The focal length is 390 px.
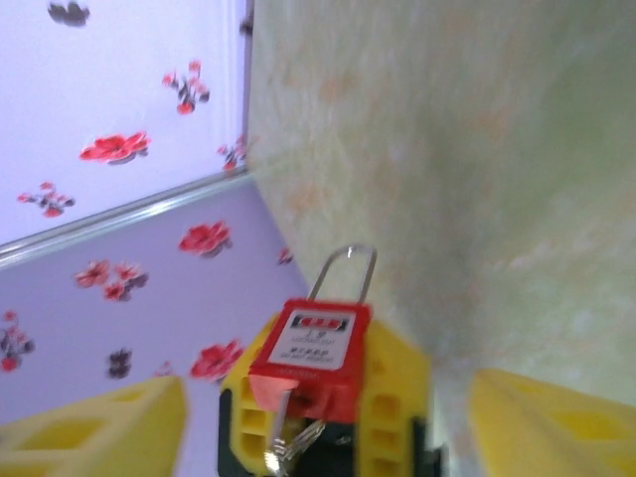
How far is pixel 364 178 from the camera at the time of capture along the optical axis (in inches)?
17.09

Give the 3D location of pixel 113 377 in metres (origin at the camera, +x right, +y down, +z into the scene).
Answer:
(-0.407, 0.271, 0.755)

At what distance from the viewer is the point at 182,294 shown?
0.838 m

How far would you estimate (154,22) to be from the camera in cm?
51.4

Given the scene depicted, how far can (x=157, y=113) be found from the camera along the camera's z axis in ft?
2.178

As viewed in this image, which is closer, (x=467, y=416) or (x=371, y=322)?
(x=371, y=322)

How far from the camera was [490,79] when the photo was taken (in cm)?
24.7

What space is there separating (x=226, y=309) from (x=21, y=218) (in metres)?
0.429

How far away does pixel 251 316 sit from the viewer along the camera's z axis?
851mm

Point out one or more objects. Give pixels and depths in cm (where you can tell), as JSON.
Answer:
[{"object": "key", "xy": [299, 441]}, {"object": "padlock", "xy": [313, 348], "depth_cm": 14.2}]

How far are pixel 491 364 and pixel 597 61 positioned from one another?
265 millimetres

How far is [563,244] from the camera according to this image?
9.65 inches

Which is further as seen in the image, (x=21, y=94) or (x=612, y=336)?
(x=21, y=94)

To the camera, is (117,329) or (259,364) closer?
(259,364)

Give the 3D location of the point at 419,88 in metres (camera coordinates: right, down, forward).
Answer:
(0.079, -0.119, 0.306)

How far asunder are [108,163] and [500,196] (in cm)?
69.4

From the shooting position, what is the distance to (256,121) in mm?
691

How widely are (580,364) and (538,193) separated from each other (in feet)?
0.414
